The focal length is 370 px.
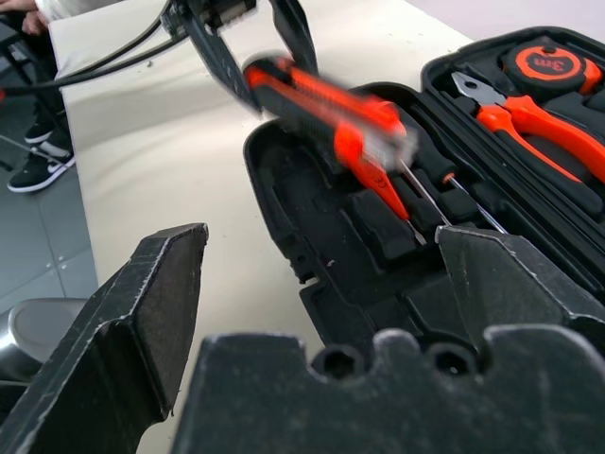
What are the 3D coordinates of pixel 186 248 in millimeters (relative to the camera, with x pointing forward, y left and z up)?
(84, 25, -5)

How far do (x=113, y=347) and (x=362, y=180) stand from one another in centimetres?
20.9

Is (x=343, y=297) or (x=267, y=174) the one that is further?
(x=267, y=174)

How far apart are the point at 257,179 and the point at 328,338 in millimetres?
118

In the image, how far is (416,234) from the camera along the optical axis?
21.8 centimetres

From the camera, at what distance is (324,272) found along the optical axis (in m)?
0.20

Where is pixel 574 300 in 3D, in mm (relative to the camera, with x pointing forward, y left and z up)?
(60, -44, -12)

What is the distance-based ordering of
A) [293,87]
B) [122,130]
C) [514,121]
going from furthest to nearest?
[122,130], [514,121], [293,87]

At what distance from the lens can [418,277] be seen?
0.684 feet

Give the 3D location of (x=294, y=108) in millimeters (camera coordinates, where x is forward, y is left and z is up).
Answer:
(208, 2, 65)

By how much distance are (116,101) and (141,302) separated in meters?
0.37

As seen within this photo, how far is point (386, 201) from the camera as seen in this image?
0.23m

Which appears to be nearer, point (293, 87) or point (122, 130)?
point (293, 87)

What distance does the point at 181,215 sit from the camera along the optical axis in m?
0.27

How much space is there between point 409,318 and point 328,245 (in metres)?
0.07

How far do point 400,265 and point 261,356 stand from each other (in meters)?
0.18

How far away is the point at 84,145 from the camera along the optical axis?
0.34 meters

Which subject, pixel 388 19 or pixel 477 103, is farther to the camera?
pixel 388 19

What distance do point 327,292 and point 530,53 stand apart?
0.836 feet

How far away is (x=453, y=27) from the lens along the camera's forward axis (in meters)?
0.36

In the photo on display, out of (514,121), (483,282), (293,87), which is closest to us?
(483,282)

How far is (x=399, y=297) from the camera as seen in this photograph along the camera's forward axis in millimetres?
201

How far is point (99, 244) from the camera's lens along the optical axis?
0.877 ft
